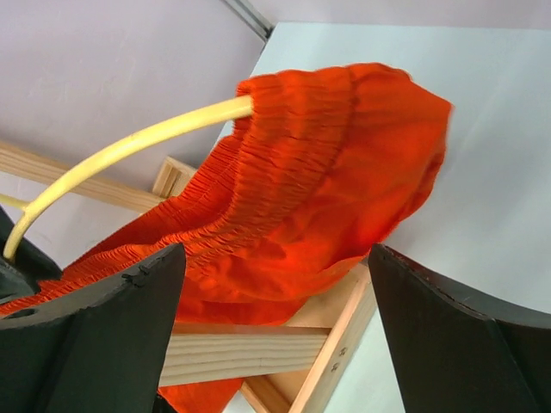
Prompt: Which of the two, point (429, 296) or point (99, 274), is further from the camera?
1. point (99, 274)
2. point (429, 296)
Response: 1.

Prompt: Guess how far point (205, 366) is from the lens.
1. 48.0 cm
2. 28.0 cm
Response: 2.

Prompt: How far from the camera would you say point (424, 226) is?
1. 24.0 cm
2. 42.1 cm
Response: 2.

